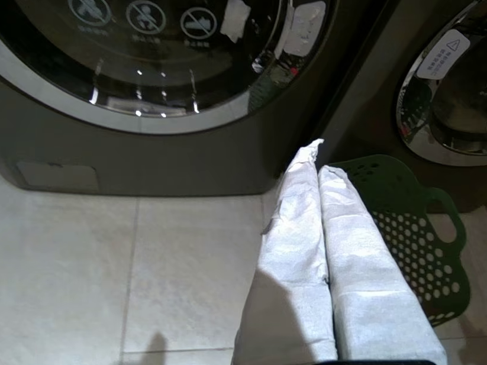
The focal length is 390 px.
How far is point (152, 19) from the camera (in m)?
0.559
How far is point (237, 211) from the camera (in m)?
1.060
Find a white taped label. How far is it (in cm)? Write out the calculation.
Pixel: (453, 45)
Endpoints: (425, 78), (461, 33)
Size in pixels = √((461 - 425)² + (78 - 33)²) = 58 px
True size ≈ 9.1 cm
Depth = focal length × true size / size in pixels = 390 × 9.1 / 58 = 61.2 cm
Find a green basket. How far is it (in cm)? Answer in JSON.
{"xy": [395, 197], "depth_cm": 93.6}
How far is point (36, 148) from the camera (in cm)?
77.3
